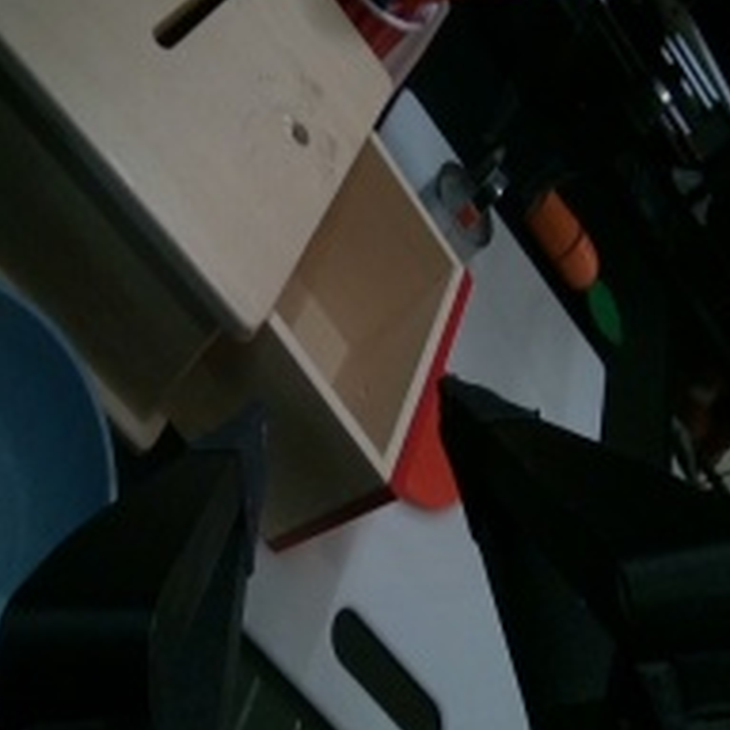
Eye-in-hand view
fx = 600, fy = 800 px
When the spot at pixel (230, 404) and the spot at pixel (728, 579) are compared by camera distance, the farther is the spot at pixel (230, 404).
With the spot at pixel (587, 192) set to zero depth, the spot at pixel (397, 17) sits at -33.2 cm.
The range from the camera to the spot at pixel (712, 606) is 6.1 cm.
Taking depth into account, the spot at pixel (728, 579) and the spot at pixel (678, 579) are 0.5 cm apart.
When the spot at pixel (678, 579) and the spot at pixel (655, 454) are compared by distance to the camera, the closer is the spot at pixel (678, 579).
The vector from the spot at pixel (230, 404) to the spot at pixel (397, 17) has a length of 19.6 cm.
